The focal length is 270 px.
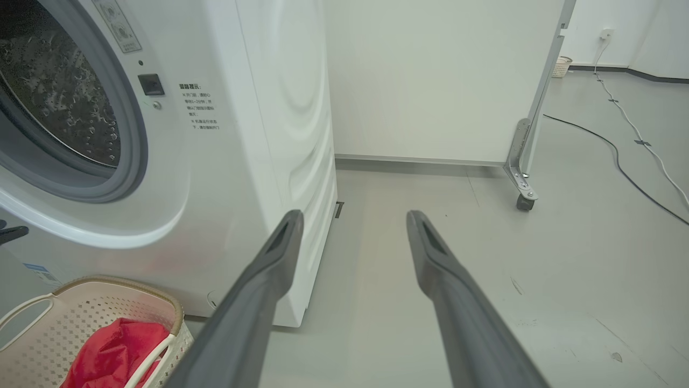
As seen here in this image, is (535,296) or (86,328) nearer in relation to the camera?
(86,328)

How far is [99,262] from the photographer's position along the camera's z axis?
17.10 inches

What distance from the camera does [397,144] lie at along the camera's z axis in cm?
89.5

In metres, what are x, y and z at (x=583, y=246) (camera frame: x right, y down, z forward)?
(0.628, 0.140, 0.668)

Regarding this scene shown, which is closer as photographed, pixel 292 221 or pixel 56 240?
pixel 292 221

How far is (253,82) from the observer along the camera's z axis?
0.276m

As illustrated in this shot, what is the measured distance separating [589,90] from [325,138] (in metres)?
2.158

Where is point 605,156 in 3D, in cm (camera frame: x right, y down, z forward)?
(108.0, -15.1, 104.4)

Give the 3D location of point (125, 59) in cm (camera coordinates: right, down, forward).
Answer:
(-21.2, -13.0, 24.6)

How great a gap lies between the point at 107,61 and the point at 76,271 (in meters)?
0.438

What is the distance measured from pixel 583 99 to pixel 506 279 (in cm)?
171.4

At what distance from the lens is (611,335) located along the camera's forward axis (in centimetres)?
48.4

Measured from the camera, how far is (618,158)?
3.396 feet

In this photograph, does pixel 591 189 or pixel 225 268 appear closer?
pixel 225 268

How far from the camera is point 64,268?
46.3 centimetres

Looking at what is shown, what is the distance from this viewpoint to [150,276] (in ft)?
1.430

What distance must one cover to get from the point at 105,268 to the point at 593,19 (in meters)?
3.344

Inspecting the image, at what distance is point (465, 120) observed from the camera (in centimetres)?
80.8

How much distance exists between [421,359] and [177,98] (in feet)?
1.740

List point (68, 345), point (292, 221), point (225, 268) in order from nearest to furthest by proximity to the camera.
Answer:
point (292, 221)
point (225, 268)
point (68, 345)

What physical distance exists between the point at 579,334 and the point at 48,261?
101.5 cm

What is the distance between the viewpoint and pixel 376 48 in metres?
0.723

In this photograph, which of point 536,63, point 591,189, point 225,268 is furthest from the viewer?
point 591,189
